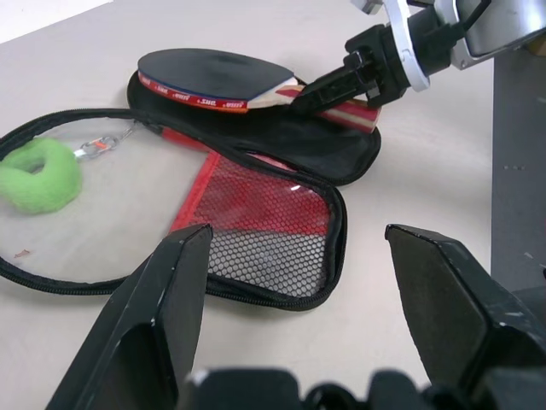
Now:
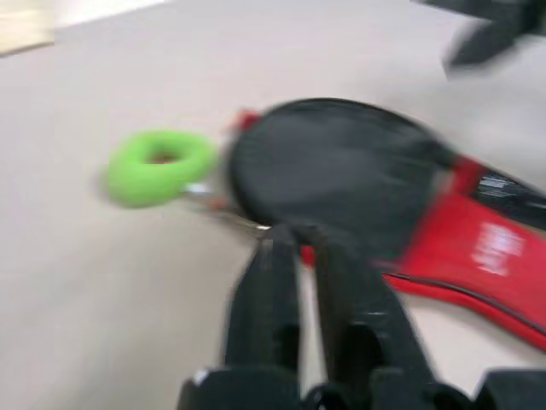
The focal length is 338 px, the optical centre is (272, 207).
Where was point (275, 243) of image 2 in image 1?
on the gripper
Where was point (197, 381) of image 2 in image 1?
on the gripper
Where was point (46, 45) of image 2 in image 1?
out of view
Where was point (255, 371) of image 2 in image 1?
on the gripper
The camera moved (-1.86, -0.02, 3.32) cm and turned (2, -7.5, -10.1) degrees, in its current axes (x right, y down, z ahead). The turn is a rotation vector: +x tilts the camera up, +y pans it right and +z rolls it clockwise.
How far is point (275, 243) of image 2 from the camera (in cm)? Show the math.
Match in image 1: it moves with the camera, so can't triangulate
Depth by eye ≈ 8.4 cm
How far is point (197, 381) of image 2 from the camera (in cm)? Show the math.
Match in image 1: it moves with the camera, so can't triangulate
Depth by eye ≈ 5.0 cm
